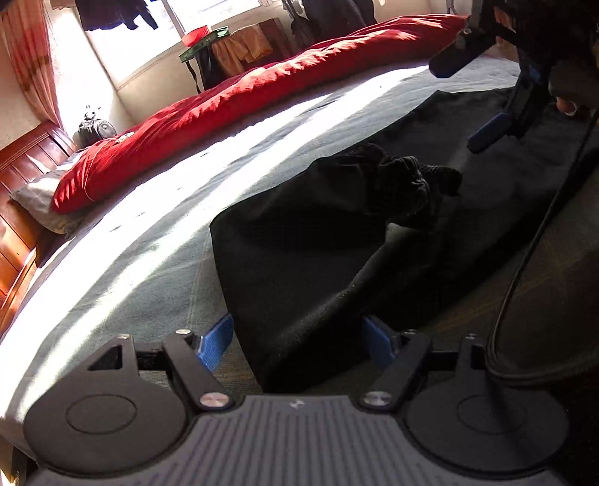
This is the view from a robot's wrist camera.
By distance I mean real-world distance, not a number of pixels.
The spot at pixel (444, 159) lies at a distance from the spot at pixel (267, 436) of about 311 mm.
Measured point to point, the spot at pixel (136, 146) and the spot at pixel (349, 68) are 722 mm apart.
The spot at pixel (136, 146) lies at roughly 771 mm from the camera.
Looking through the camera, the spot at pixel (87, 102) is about 1475 mm away.
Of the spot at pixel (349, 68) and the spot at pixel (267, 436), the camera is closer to the spot at pixel (267, 436).
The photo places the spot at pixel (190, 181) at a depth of 540 mm.
